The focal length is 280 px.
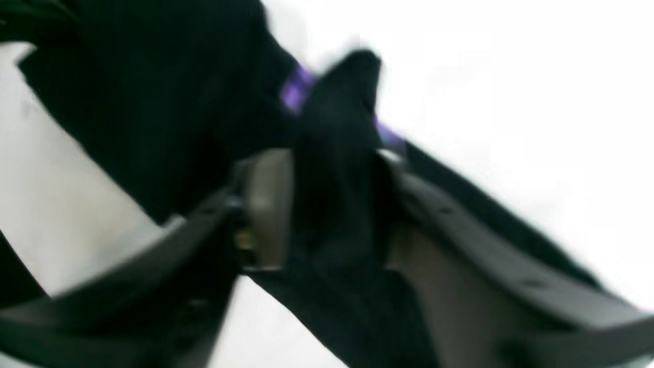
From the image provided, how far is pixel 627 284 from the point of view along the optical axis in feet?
0.610

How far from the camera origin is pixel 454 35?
0.206 meters

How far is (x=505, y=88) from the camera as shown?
0.201m

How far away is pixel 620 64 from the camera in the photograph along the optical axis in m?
0.193

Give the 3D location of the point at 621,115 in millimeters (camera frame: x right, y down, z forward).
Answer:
(206, -48, 192)

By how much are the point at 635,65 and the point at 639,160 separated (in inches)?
2.65

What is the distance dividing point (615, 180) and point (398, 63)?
171 millimetres

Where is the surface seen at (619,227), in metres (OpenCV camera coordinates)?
(0.200, 0.029, 0.189)

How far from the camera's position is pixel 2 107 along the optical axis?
0.799ft

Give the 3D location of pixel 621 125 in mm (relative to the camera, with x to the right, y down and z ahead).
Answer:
(205, -41, 192)

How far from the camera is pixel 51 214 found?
0.759 feet

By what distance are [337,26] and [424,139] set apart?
0.110 meters

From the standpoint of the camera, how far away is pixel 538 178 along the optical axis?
0.195 m

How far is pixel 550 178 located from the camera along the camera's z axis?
0.194 m

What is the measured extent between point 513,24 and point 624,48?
7.8 centimetres

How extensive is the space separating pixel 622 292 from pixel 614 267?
0.056 ft

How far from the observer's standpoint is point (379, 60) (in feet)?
0.685

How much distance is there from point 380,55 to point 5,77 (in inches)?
13.03
